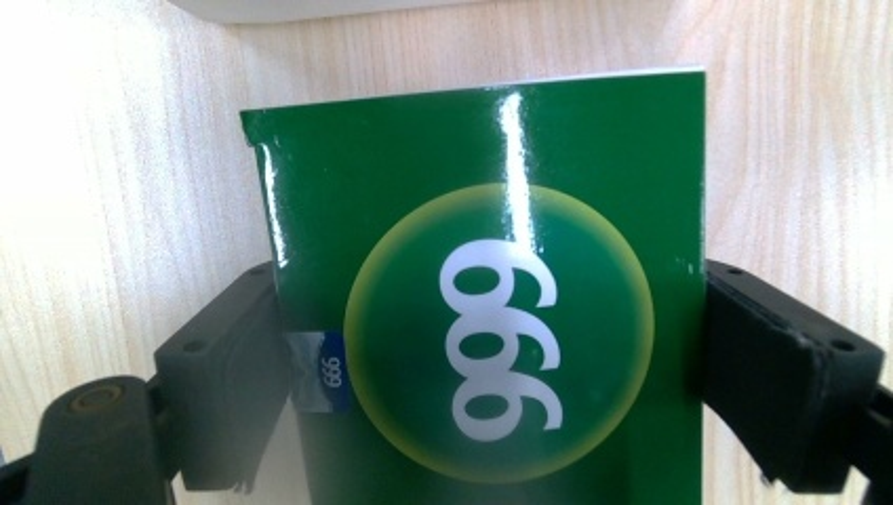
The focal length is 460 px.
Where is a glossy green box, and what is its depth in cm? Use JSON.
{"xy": [474, 211], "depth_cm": 7.4}
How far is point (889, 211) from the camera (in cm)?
15.0
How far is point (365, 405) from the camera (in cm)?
8.1
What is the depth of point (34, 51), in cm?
14.0
